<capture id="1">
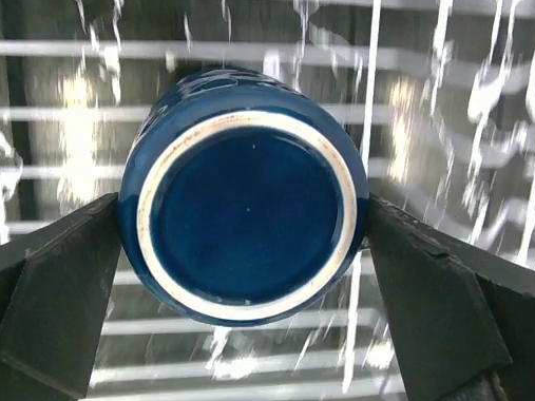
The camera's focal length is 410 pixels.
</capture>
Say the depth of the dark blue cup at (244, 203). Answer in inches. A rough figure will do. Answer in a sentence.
The dark blue cup at (244, 203) has a depth from the camera of 5 in.
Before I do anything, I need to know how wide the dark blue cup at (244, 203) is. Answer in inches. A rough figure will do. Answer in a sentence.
For the dark blue cup at (244, 203), the width is 3 in.
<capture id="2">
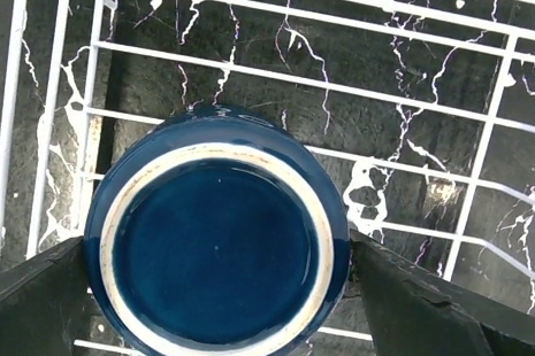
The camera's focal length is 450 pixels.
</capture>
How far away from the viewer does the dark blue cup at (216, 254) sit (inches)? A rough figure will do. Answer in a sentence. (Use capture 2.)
Relative to the camera, the dark blue cup at (216, 254) sits at a depth of 5 in.
